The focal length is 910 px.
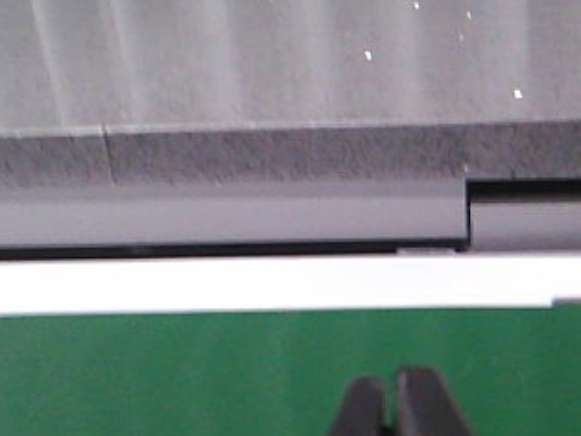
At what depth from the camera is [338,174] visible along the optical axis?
56.4cm

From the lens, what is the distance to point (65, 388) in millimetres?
372

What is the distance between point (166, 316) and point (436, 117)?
22.1 cm

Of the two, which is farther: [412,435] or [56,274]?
[56,274]

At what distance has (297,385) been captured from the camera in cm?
35.5

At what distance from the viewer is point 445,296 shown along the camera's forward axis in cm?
53.7

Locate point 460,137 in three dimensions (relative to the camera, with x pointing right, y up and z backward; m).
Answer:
(0.102, 0.048, -0.538)

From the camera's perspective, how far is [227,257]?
0.625m

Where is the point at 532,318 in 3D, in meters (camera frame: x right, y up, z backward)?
(0.102, -0.043, -0.376)

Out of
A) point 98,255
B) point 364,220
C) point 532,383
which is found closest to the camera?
point 532,383

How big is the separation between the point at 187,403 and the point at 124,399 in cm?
2.5

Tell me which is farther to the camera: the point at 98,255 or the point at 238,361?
the point at 98,255

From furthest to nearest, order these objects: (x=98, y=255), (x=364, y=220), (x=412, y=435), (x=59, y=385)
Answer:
(x=98, y=255) > (x=364, y=220) > (x=59, y=385) > (x=412, y=435)

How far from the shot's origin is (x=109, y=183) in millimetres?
596

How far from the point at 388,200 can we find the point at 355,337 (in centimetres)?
21.6

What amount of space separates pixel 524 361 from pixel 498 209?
9.22 inches

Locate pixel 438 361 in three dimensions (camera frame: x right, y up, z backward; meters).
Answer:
(0.059, -0.057, -0.359)

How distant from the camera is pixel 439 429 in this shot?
9.5 cm

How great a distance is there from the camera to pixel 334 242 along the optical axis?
0.610m

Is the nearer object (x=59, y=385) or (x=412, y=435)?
(x=412, y=435)

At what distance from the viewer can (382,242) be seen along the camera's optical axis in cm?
60.4

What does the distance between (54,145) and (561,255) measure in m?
0.329

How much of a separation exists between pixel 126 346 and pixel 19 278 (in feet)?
0.837
